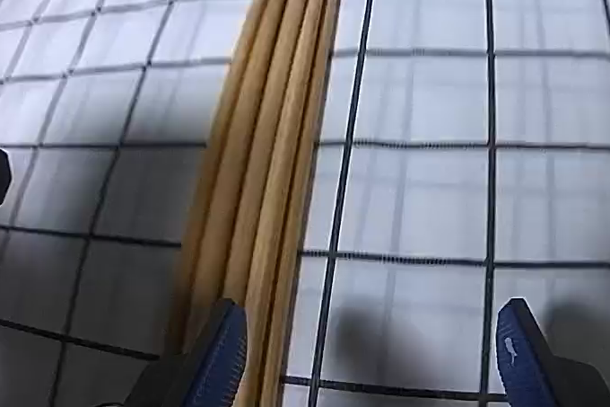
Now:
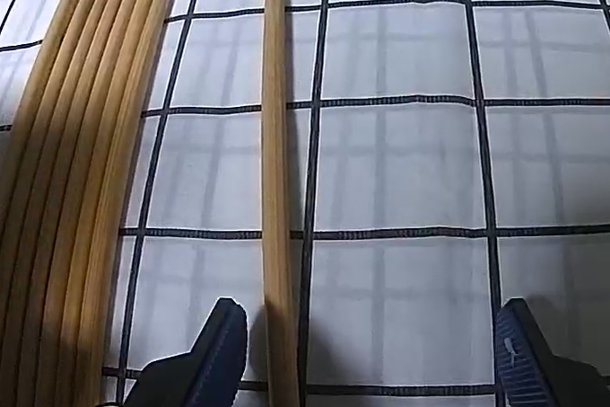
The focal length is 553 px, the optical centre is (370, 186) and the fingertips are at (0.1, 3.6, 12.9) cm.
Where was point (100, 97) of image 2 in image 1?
[284, 126]
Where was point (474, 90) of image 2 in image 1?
out of view
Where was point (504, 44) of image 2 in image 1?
out of view
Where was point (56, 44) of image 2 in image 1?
[243, 65]
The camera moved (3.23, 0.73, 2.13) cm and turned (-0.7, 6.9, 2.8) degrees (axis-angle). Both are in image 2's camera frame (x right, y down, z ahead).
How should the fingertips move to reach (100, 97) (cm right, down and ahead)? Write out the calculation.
In image 1: (284, 126)
Lens distortion: too large to triangulate
Depth ≈ 16.3 cm
Right of the camera ≈ -8.8 cm
Down from the camera ≈ -2.9 cm
Offset = (right, down, depth) - fingertips = (-8.8, -2.9, 16.3) - (0.1, 3.6, 12.9) = (-8.9, -6.5, 3.4) cm
Between the fingers? no
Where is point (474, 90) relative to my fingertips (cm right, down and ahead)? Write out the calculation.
In image 1: out of view, so can't triangulate
Depth ≈ 15.4 cm
Right of the camera = (x - centre x) * depth / focal length = (474 - 370) * 15.4 / 553 = 2.9 cm
Down from the camera = (y - centre y) * depth / focal length = (90 - 186) * 15.4 / 553 = -2.7 cm
Offset = (right, down, depth) - fingertips = (2.9, -2.7, 15.4) - (0.1, 3.6, 12.9) = (2.8, -6.3, 2.5) cm
Between the fingers? no
